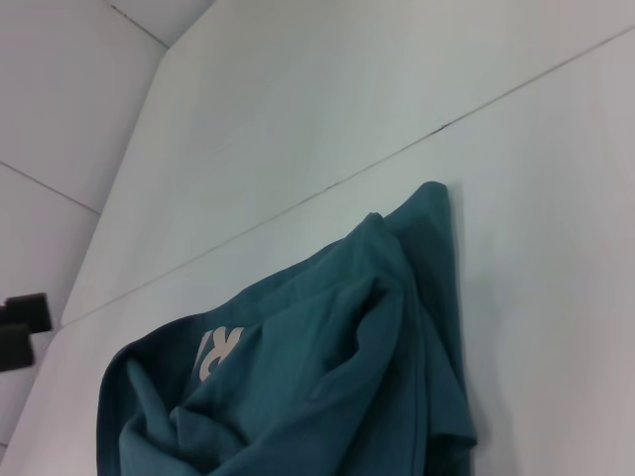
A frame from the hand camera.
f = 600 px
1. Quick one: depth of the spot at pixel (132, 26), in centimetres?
About 109.8 cm
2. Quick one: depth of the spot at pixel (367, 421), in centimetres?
About 30.2 cm
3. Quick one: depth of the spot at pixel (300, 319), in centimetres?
About 38.6 cm
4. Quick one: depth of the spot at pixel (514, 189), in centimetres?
About 34.1 cm
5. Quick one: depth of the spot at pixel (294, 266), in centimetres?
About 46.5 cm
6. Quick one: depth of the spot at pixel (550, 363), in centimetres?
About 27.5 cm
